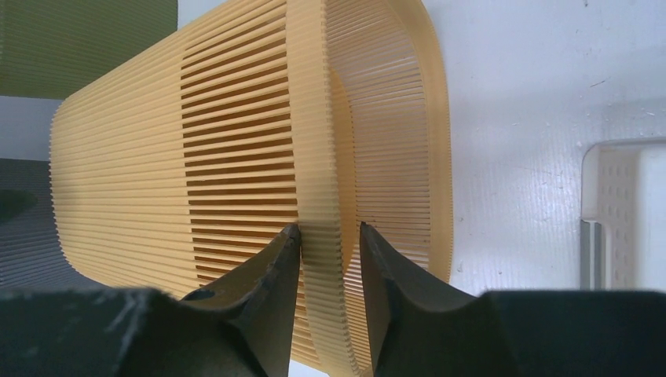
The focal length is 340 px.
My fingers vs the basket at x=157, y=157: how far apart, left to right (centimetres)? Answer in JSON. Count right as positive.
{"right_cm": -9.8}

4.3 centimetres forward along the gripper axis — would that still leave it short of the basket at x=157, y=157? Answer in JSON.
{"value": true}

